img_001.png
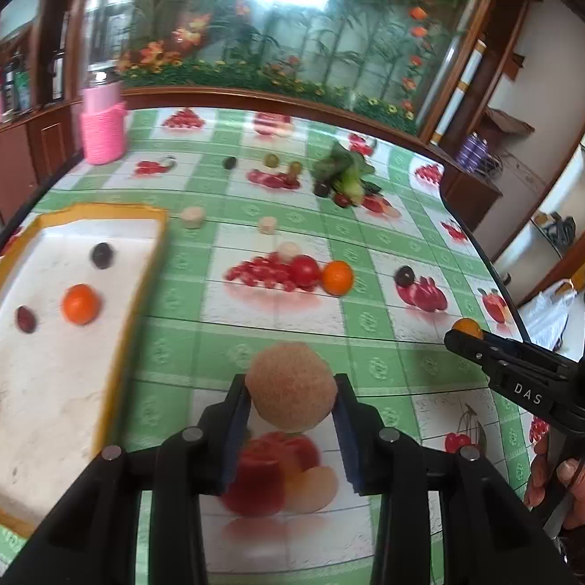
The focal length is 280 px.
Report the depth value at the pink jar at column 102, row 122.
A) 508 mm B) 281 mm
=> B) 281 mm
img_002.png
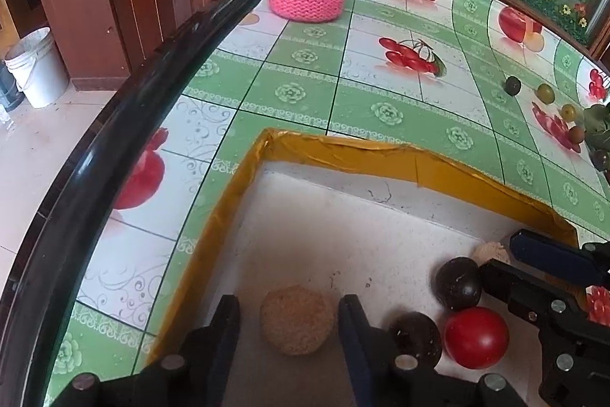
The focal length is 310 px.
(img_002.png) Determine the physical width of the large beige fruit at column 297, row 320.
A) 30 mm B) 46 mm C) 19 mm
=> A) 30 mm
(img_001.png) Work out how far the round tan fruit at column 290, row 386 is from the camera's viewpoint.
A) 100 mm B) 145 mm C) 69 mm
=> A) 100 mm
